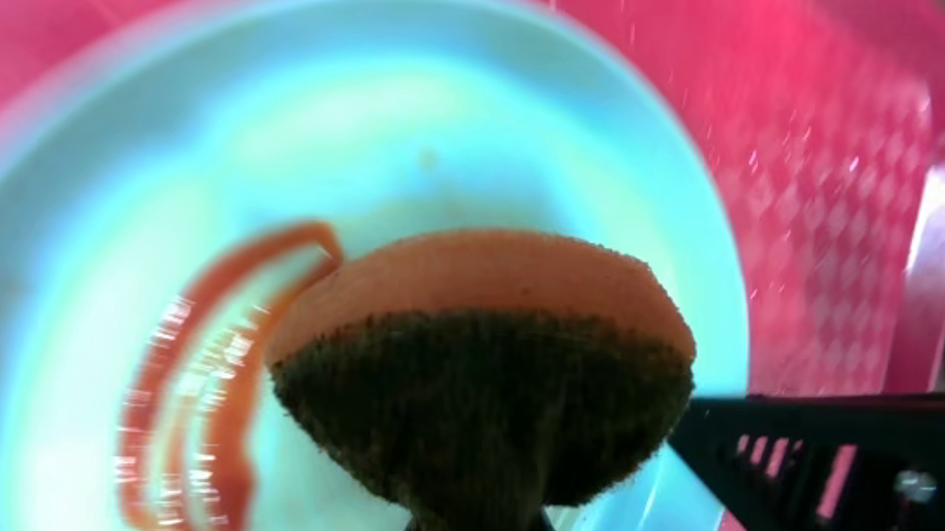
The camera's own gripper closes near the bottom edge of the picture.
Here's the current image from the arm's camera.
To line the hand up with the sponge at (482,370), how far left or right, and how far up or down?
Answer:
right: 1 millimeter; up: 34 millimeters
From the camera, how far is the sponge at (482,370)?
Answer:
72 millimeters
